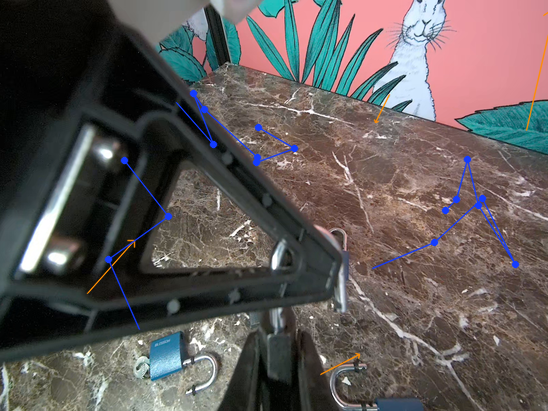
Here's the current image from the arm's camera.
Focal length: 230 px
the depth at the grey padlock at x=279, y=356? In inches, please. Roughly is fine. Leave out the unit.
3
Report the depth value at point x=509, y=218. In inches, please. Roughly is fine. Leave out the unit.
12
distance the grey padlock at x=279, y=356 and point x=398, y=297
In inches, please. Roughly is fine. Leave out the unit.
10
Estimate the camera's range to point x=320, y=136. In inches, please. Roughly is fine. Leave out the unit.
18
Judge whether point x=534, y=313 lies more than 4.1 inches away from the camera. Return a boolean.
true
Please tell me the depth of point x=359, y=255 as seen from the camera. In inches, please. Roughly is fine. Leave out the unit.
12
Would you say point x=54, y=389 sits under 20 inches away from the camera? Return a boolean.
true
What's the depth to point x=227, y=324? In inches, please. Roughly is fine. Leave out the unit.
11
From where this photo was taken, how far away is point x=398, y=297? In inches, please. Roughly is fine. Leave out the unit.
11
